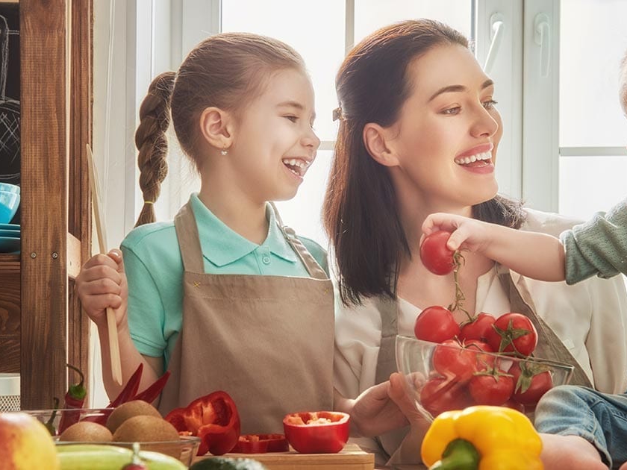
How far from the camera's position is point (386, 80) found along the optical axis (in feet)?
5.98

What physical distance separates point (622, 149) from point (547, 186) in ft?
0.71

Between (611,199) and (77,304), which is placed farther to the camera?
(611,199)

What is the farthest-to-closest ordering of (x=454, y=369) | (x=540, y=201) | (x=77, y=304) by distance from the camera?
(x=540, y=201)
(x=77, y=304)
(x=454, y=369)

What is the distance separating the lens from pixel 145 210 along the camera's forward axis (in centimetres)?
189

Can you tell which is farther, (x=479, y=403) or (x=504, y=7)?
(x=504, y=7)

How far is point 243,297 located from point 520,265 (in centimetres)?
46

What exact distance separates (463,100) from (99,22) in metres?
0.93

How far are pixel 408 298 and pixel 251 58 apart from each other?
20.5 inches

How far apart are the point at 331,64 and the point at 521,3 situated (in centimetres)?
49

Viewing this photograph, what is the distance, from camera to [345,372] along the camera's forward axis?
1.77m

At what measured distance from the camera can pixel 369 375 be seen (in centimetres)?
174

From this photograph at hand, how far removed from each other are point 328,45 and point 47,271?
3.44 ft

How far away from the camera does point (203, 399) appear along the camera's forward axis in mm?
1418

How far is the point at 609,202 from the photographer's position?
246 centimetres

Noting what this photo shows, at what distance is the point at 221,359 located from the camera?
165cm

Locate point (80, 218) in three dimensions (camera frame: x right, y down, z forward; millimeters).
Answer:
(-488, -35, 2109)

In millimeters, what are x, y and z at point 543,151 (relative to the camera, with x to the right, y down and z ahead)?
(567, -206, 2442)

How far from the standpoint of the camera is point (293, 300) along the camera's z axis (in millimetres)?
1715

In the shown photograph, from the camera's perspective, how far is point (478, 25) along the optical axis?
2437 millimetres

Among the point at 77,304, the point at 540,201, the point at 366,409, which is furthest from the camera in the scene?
the point at 540,201

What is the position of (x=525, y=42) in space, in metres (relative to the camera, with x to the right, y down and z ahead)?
(0.52, -0.48, 2.44)
